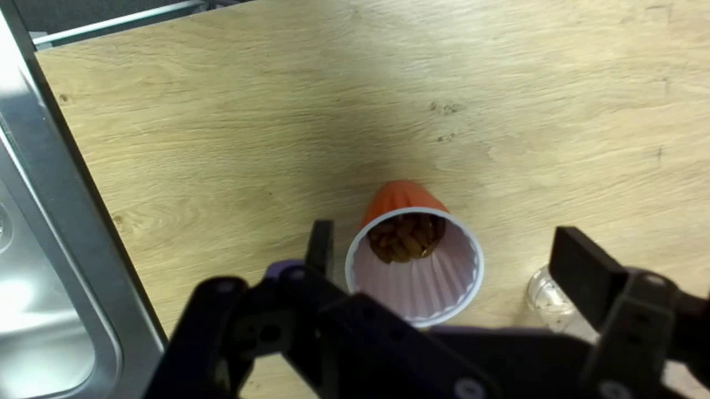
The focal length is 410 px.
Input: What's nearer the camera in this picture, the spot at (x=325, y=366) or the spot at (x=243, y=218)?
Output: The spot at (x=325, y=366) is closest.
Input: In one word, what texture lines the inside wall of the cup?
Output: Ridged
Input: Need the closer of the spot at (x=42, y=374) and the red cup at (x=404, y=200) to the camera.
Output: The red cup at (x=404, y=200) is closer to the camera.
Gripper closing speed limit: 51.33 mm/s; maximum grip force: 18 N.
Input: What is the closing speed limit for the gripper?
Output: The gripper's closing speed limit is 51.33 mm/s.
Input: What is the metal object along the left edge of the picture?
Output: It looks like part of a stainless steel sink.
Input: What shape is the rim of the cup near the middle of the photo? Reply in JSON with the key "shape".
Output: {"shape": "round"}
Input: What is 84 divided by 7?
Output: 84 divided by 7 is 12.
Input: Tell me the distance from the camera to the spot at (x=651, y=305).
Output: Close to 97 mm.
